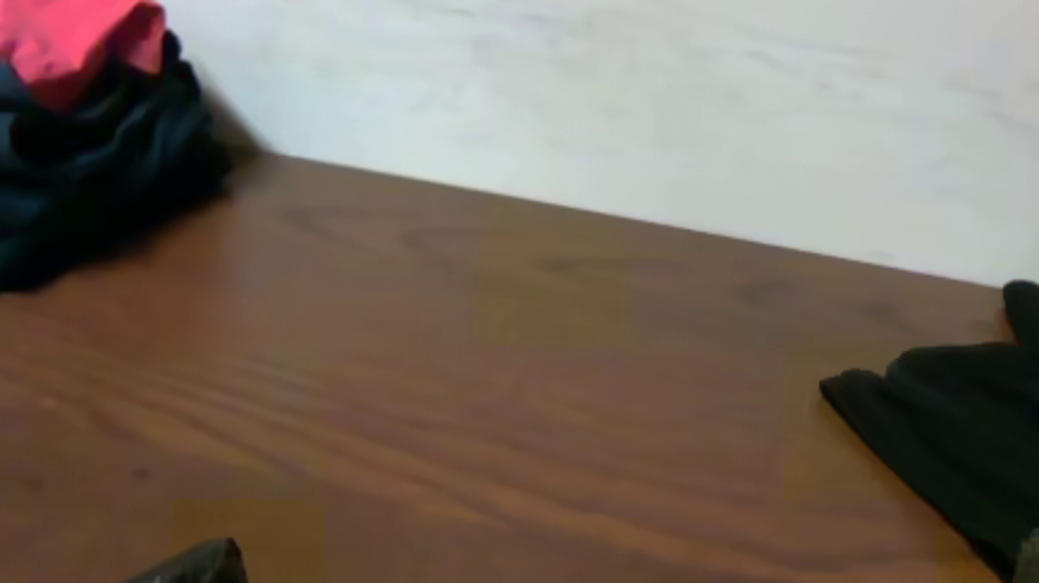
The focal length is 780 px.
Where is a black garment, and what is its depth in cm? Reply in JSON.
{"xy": [13, 187], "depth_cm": 40.7}
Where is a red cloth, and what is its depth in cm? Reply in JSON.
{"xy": [48, 10], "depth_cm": 45.6}
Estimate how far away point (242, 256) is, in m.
0.505
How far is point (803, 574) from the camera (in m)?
0.328
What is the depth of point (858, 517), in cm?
36.3
